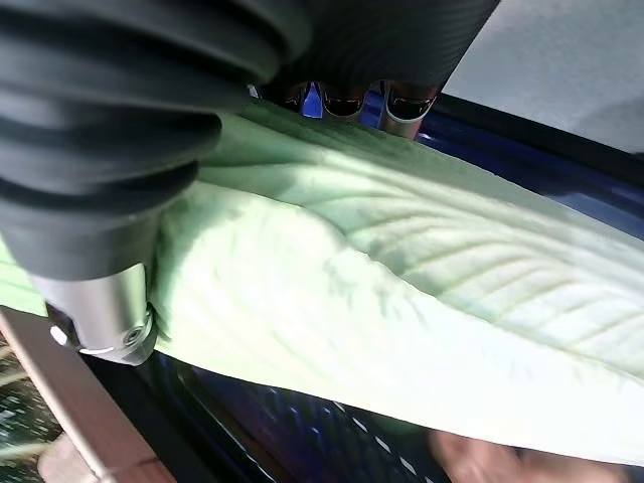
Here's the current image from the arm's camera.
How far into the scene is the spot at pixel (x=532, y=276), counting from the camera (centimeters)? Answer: 9.0
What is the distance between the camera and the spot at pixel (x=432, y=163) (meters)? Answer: 0.095
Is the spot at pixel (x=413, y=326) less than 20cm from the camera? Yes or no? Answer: Yes
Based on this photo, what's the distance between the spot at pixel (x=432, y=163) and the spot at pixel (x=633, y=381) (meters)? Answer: 0.085
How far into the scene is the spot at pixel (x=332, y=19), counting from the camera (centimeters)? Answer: 5.9
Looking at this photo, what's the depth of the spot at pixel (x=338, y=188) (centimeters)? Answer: 8.5
